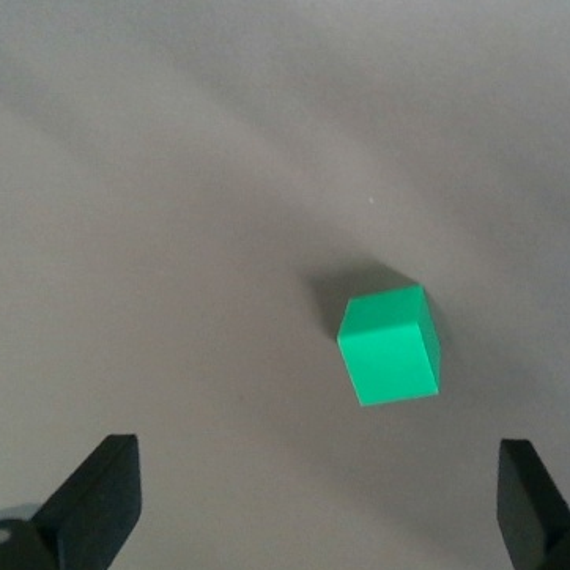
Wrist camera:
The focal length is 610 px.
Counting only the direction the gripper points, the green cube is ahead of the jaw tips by 0.080m.
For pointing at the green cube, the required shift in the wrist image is up.
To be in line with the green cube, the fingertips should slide 0.022m to the right.
